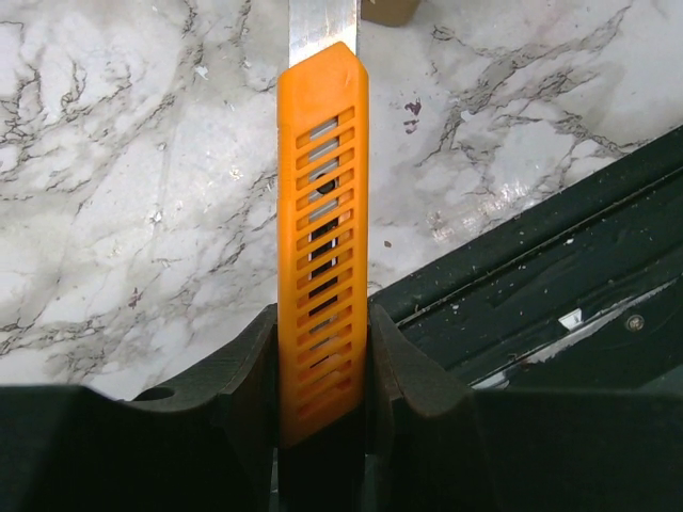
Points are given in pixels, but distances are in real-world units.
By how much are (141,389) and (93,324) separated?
0.183 feet

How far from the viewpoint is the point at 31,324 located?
0.282 meters

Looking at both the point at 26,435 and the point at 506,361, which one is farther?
the point at 506,361

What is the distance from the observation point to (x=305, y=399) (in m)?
0.109

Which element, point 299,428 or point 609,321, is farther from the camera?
point 609,321

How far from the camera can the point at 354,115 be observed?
104 millimetres

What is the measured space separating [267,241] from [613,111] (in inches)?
9.35

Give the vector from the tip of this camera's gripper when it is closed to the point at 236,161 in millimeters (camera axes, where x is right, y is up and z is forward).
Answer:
(-62, 82, 116)

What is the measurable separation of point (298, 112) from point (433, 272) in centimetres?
19.8

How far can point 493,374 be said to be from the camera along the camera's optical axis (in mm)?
294

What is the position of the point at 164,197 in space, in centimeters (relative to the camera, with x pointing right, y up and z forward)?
(-11.6, 4.1, 26.8)

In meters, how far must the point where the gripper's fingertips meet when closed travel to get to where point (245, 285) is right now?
0.144

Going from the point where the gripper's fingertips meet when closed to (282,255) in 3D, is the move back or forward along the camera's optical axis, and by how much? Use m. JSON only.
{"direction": "back", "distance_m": 0.042}

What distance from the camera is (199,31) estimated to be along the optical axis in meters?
0.250

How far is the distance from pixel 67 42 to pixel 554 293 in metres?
0.350

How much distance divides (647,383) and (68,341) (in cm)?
40.7

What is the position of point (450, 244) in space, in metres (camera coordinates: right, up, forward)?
(0.070, 0.011, 0.278)

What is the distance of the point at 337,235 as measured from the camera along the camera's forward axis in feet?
0.354

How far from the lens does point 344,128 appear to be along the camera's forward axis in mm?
104

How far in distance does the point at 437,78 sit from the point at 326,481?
0.235 metres

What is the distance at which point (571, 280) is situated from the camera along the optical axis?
0.286 meters

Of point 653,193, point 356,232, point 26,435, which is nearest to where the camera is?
point 26,435

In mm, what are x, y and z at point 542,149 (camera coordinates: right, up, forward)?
(127, 72, 268)

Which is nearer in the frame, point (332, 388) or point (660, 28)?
point (332, 388)

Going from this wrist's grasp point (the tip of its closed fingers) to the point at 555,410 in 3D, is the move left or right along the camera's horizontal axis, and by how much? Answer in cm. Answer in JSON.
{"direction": "right", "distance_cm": 2.3}

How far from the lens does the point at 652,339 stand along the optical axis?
0.289m

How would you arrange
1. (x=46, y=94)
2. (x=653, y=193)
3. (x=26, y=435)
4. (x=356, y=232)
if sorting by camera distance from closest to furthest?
(x=26, y=435)
(x=356, y=232)
(x=46, y=94)
(x=653, y=193)
